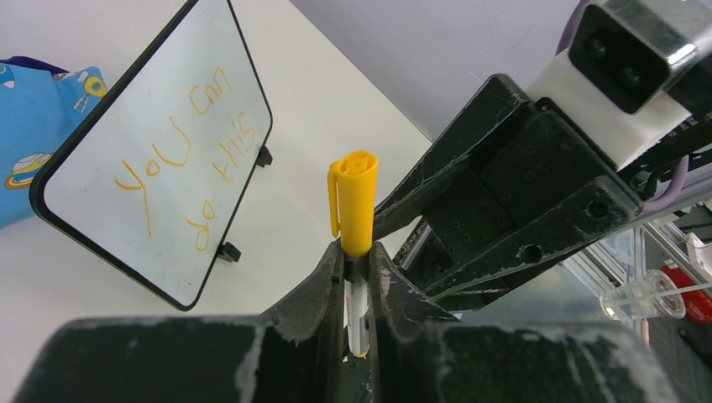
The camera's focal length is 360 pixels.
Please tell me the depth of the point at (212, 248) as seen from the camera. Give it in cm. 41.1 cm
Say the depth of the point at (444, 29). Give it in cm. 70.4 cm
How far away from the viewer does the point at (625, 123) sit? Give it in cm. 15.3 cm
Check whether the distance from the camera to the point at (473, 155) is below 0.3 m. Yes
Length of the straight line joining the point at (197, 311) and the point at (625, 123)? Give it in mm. 417 mm
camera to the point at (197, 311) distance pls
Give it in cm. 40.3 cm
